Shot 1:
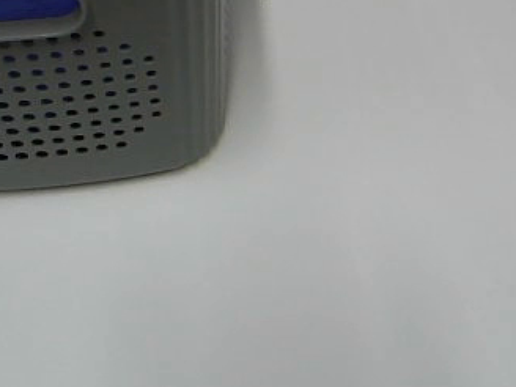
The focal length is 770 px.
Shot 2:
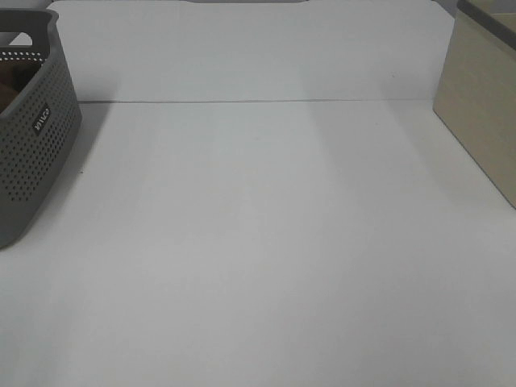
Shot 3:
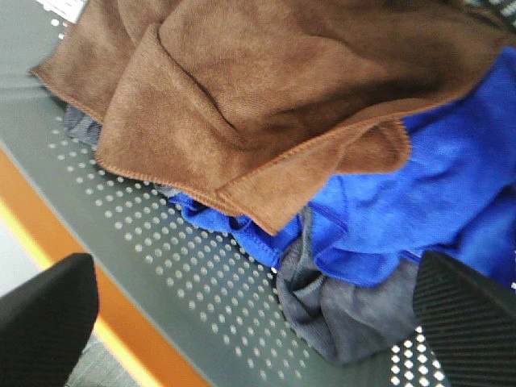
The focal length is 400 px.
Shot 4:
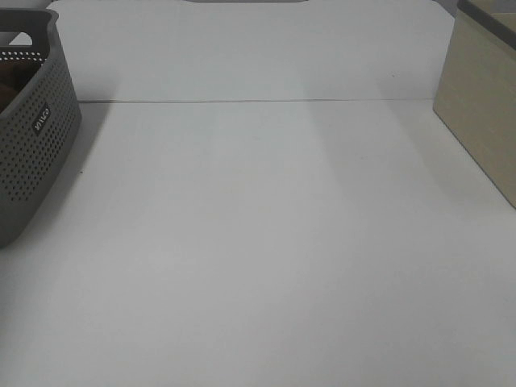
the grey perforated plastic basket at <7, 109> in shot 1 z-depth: 38 centimeters
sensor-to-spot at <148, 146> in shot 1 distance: 42 centimeters
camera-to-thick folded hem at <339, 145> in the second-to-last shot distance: 24 centimeters
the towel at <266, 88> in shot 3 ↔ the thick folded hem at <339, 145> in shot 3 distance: 6 centimeters
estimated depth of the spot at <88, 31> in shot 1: 34 centimeters
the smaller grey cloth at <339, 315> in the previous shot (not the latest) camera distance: 29 centimeters
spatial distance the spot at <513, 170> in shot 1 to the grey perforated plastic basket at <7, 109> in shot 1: 28 centimeters
